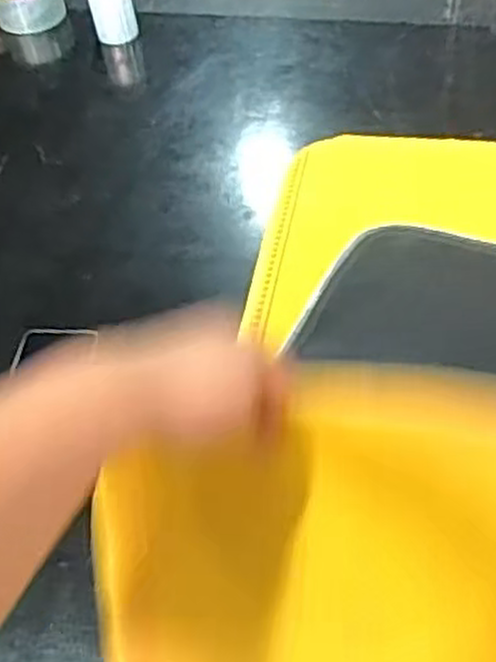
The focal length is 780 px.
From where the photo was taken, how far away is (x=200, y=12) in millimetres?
1224

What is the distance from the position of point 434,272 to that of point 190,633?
1.503ft

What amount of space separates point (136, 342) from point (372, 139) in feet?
1.952

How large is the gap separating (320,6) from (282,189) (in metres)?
0.438

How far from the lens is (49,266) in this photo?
87.5 cm

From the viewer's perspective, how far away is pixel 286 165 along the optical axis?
94.3cm

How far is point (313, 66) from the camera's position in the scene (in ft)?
3.617

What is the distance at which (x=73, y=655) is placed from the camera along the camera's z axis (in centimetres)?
58.1

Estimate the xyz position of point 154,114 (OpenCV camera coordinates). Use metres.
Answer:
(-0.121, -0.280, 1.053)

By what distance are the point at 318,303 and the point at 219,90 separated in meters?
0.434

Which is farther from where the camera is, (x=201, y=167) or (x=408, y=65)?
(x=408, y=65)

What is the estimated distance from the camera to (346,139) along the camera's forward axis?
0.938m

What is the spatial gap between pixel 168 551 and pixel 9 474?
0.183 metres

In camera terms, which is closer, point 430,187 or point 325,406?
point 325,406

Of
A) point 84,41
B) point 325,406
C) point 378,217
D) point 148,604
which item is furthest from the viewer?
point 84,41

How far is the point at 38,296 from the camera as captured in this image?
852mm

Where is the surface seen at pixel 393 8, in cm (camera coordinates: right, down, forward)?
(21.4, -47.0, 117.9)

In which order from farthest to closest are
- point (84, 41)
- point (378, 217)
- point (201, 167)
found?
point (84, 41) → point (201, 167) → point (378, 217)

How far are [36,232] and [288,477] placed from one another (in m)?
0.537

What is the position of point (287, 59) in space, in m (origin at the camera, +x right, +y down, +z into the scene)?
(0.056, -0.375, 1.118)

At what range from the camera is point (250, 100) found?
41.46 inches

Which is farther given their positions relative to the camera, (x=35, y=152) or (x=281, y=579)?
(x=35, y=152)

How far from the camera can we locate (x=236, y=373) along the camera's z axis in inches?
17.39
